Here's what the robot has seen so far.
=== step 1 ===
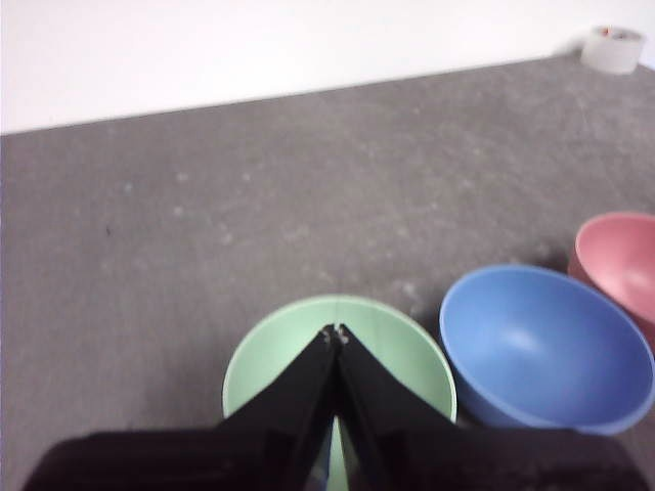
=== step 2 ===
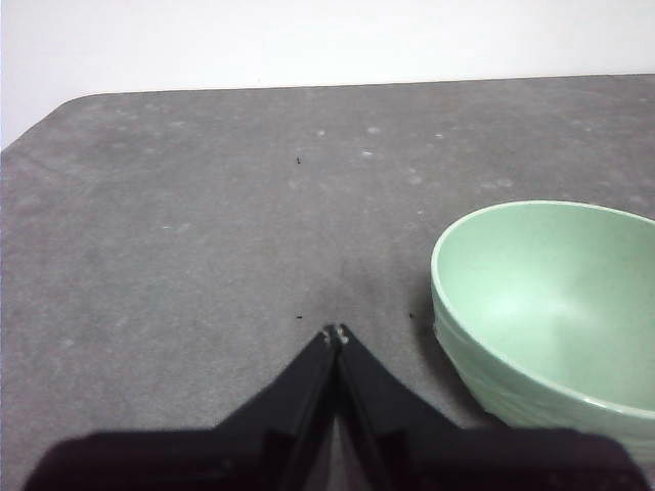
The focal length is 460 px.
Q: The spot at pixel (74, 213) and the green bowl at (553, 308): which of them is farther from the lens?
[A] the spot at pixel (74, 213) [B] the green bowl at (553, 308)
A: [A]
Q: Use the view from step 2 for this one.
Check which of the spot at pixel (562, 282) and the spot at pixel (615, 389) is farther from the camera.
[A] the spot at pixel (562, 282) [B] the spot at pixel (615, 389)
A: [A]
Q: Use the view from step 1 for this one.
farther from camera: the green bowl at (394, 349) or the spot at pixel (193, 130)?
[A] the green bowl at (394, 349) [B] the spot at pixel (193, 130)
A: [B]
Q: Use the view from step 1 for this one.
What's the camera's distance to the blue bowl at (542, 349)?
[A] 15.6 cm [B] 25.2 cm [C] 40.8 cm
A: [C]
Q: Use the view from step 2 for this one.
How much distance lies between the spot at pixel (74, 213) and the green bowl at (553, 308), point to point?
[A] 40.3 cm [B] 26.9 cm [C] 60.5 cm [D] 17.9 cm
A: [A]
